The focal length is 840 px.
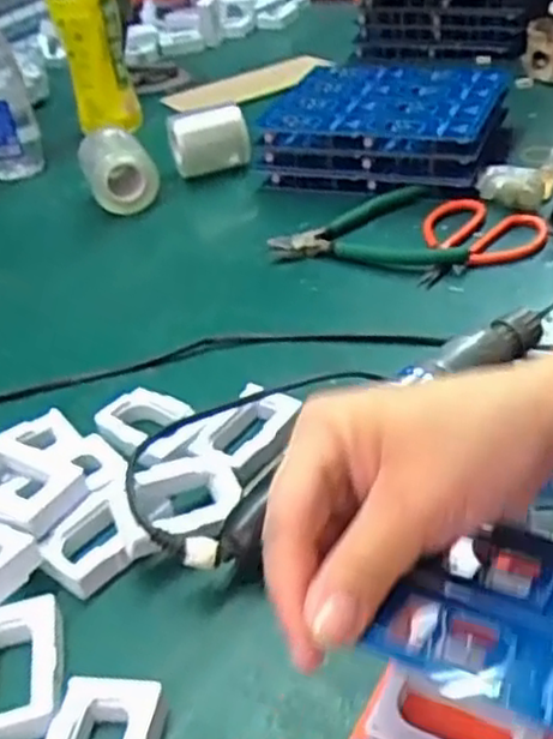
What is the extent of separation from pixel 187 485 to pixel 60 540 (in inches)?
2.59

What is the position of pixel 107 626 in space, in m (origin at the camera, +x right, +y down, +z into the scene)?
(-0.077, 0.117, 0.391)

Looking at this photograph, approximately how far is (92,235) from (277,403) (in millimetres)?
335

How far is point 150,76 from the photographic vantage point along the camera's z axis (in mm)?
1043

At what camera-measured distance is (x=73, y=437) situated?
477 mm

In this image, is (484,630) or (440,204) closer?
(484,630)

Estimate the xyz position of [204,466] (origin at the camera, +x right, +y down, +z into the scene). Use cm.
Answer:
(-3.6, 4.8, 42.7)

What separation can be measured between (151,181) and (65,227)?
91mm

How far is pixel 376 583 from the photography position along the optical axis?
25.7 cm

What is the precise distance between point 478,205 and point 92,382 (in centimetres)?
33.1

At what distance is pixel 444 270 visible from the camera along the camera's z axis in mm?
598

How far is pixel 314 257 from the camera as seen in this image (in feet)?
2.077

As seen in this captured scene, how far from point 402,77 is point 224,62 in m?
0.452

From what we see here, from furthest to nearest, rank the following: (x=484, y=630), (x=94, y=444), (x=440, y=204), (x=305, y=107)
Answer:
(x=305, y=107) > (x=440, y=204) > (x=94, y=444) > (x=484, y=630)

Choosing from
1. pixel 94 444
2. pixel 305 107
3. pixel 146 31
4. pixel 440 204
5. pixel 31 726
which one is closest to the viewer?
pixel 31 726

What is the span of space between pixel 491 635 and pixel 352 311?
33.4cm

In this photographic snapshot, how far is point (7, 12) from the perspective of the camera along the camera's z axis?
3.940 feet

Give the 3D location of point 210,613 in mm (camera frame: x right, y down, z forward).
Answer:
(-30, 111, 388)

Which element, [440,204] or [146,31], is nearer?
[440,204]

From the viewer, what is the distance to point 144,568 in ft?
1.355

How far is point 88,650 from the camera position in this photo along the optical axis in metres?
0.380

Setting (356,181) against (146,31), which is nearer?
(356,181)

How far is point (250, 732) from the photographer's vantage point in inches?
13.21
